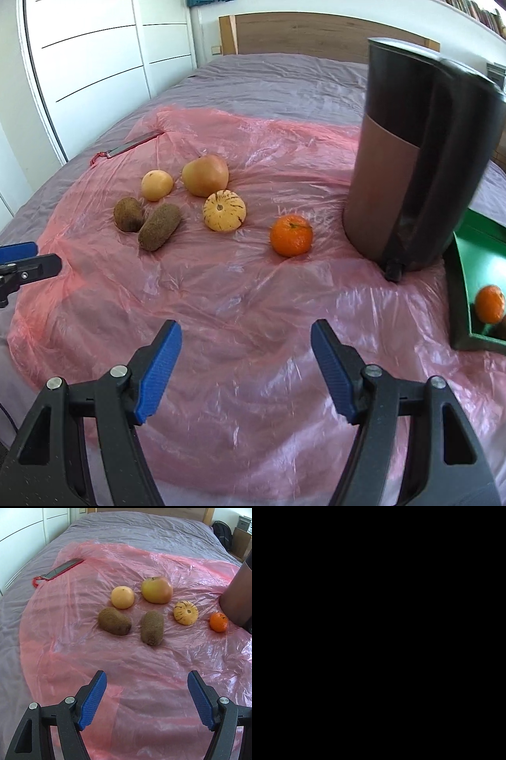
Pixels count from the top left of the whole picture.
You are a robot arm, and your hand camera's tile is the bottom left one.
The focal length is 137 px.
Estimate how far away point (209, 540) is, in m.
0.994
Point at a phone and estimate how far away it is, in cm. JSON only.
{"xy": [63, 569], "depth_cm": 36.4}
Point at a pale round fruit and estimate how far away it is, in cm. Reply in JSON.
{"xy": [122, 597], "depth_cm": 26.9}
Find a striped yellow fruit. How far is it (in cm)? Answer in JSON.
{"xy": [185, 613], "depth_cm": 26.6}
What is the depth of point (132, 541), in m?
0.535
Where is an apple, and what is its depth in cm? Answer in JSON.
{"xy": [157, 590], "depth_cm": 28.3}
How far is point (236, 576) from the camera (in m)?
0.285
